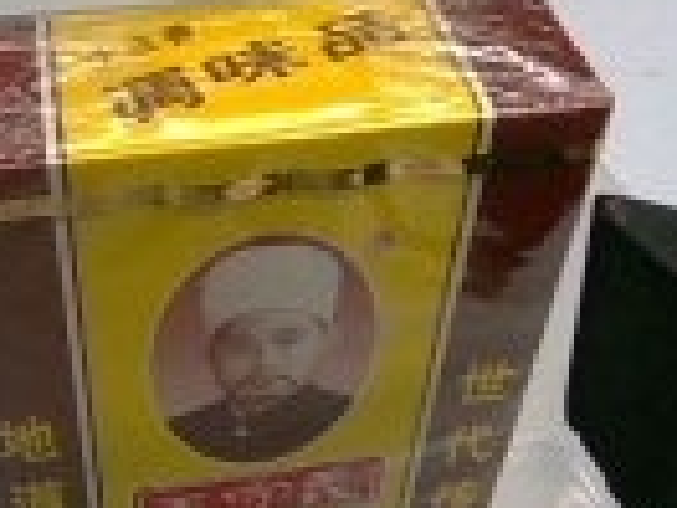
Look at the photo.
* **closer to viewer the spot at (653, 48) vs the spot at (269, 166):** The spot at (269, 166)
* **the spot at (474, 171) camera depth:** 9 centimeters
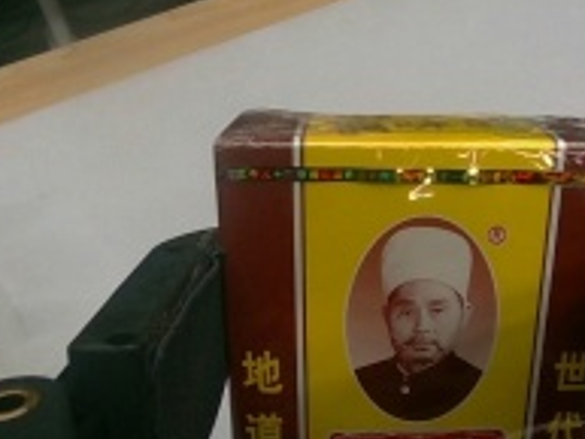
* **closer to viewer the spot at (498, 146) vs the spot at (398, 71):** The spot at (498, 146)
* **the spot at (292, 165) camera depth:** 9 centimeters
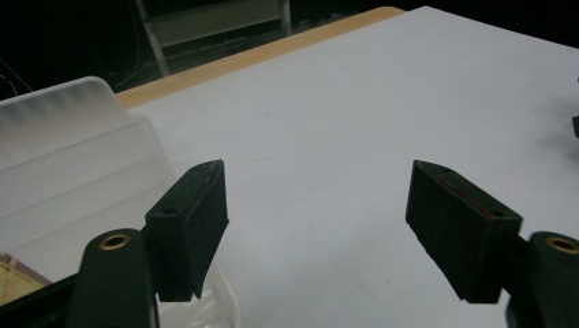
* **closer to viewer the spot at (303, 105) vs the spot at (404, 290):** The spot at (404, 290)
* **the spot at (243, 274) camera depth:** 21 centimeters
